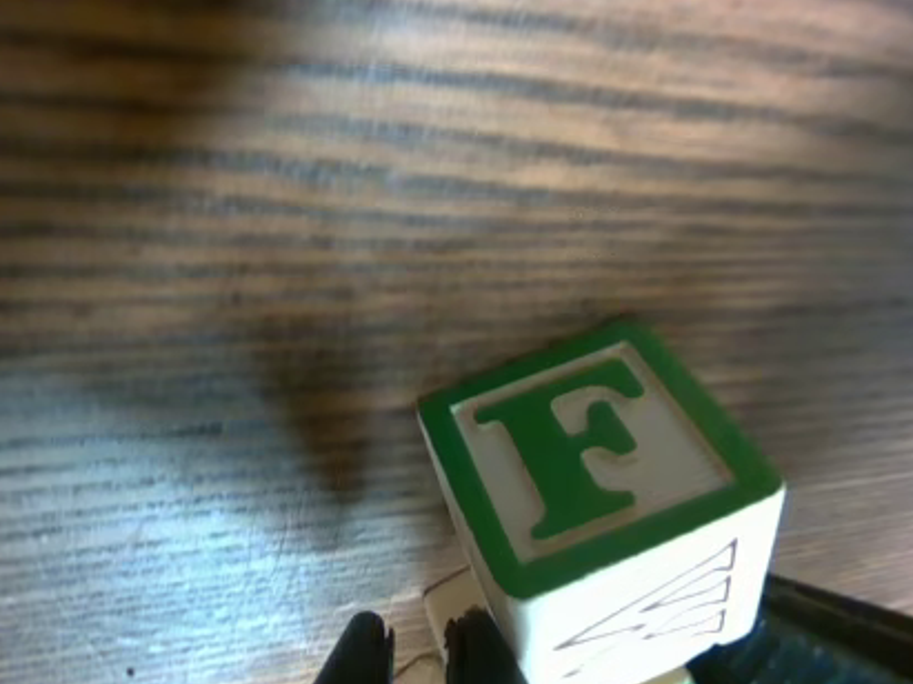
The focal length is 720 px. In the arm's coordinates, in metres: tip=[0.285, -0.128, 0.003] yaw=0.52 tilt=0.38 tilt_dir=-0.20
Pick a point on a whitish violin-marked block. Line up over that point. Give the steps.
Whitish violin-marked block: pixel (611, 489)
Going straight down, the gripper lands at: (374, 561)
Gap right in the picture ≈ 0.021 m
Gap up in the picture ≈ 0.031 m
Picture right, in the arm's axes = (cos(yaw), sin(yaw)) = (cos(0.52), sin(0.52)) = (0.868, 0.497)
Picture up, in the arm's axes = (-sin(yaw), cos(yaw)) = (-0.497, 0.868)
Move = gap right × picture right + gap up × picture up = 0.021 × (0.868, 0.497) + 0.031 × (-0.497, 0.868) = (0.003, 0.037) m
Goal = tip + move = (0.285, -0.128) + (0.003, 0.037) = (0.288, -0.091) m
Distance to move = √(0.003² + 0.037²) = 0.037 m
Lined up to begin with (within 0.02 m)? 0.037 ≥ 0.02, so no
